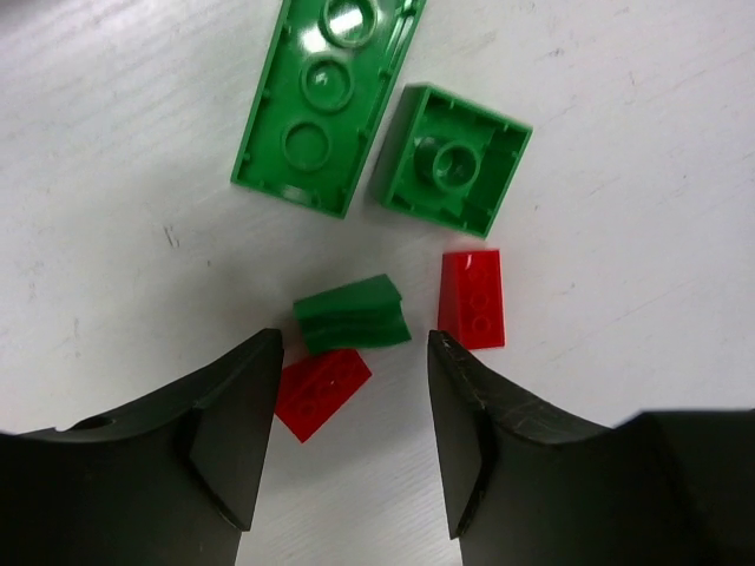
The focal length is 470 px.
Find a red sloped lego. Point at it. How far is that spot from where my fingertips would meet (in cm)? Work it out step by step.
Where the fingertips would meet: at (351, 339), depth ≈ 14.9 cm
Red sloped lego: at (319, 383), depth ≈ 14.5 cm
Ahead = object depth - fingertip depth = 14.5 - 14.9 = -0.4 cm
Right of the fingertips ≈ -1.0 cm
Down from the fingertips ≈ 1.3 cm
Distance = √(ahead² + right² + down²) = √((-0.4)² + (-1.0)² + 1.3²) = 1.7 cm
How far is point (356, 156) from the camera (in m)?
0.125
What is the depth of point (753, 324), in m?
0.201
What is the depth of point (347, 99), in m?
0.117
